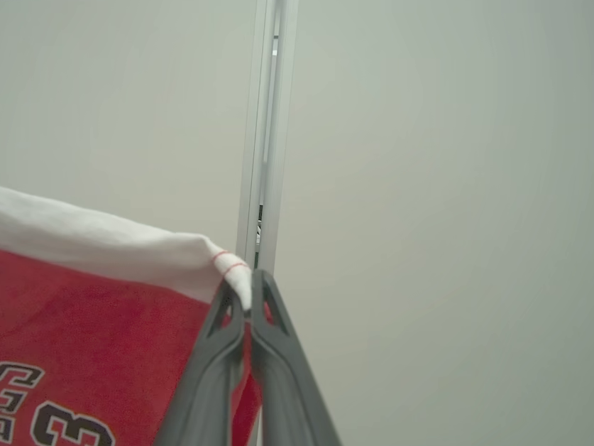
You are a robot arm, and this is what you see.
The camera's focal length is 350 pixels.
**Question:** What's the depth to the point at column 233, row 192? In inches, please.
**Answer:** About 25.8in.

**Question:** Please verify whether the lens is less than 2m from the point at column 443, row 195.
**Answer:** Yes.

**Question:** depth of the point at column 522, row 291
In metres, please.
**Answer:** About 0.619m.

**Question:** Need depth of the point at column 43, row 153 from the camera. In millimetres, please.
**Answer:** About 669mm.

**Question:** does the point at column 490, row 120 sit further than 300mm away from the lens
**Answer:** Yes.

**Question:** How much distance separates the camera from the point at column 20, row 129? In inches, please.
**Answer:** About 26.6in.

